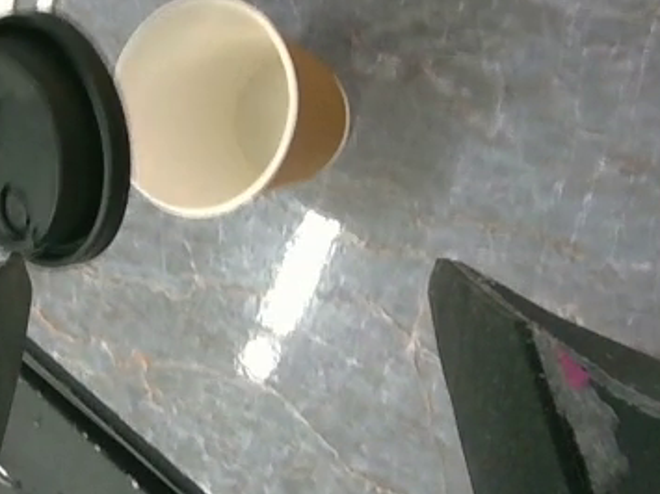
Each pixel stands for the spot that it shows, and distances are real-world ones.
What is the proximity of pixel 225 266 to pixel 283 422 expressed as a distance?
0.086 meters

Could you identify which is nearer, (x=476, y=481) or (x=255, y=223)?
(x=476, y=481)

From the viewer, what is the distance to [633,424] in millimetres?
80

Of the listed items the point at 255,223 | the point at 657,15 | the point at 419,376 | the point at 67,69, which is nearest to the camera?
the point at 67,69

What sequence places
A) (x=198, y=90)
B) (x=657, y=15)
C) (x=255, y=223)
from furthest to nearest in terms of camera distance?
(x=255, y=223) > (x=198, y=90) > (x=657, y=15)

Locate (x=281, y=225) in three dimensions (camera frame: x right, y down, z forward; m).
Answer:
(-0.025, -0.011, 0.376)

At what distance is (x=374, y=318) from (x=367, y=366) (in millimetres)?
24

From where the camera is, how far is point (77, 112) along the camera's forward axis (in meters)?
0.211

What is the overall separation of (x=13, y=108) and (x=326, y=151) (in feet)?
0.493

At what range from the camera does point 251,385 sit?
0.390 meters

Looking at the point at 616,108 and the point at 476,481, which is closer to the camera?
the point at 476,481

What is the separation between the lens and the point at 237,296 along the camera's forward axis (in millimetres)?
390

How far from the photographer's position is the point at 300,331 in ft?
1.237

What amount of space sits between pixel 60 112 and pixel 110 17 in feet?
0.744

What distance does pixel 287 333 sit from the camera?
0.380m

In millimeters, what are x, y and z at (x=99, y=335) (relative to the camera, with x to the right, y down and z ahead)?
(-138, 53, 428)

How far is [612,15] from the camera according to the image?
31.0 centimetres

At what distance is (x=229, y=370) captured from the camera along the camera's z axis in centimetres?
39.5

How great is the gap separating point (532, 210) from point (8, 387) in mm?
250

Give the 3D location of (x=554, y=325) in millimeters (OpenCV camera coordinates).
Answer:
(32, 11, 111)

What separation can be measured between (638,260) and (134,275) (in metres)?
0.258

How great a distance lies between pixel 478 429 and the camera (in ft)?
0.421

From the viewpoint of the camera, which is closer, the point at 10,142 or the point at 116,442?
the point at 10,142
